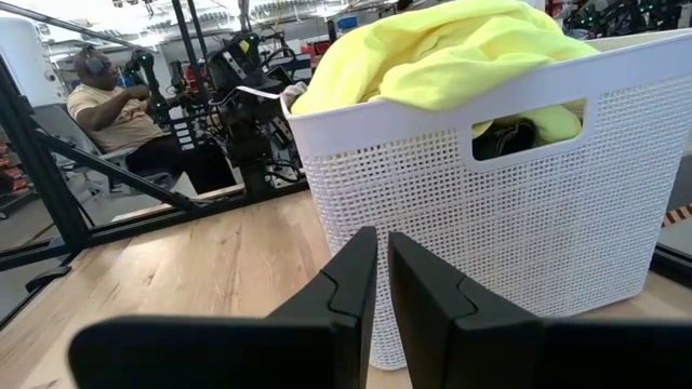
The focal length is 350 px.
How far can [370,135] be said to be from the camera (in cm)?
19.8

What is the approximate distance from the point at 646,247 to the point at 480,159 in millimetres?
176

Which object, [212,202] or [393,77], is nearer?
[393,77]

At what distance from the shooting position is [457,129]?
205 millimetres

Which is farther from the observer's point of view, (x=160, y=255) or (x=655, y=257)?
(x=160, y=255)

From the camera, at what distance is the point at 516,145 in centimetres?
22.6

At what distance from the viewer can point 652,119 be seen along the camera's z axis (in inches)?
9.03

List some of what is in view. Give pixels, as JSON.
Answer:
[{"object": "seated person", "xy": [109, 108]}]

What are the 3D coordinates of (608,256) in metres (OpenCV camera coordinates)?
(0.205, 0.048, 0.273)

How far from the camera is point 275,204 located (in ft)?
2.331

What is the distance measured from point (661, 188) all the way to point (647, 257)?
6.4cm

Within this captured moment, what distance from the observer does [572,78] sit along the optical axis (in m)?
0.205

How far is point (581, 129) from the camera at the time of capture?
22.4 cm

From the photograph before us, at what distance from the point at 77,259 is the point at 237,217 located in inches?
11.77

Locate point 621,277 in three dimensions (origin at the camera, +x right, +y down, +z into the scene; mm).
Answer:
(226, 68, 286)

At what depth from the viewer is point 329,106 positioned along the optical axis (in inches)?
9.90

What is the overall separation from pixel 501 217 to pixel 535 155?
46 mm

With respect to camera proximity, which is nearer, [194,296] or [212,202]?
[194,296]
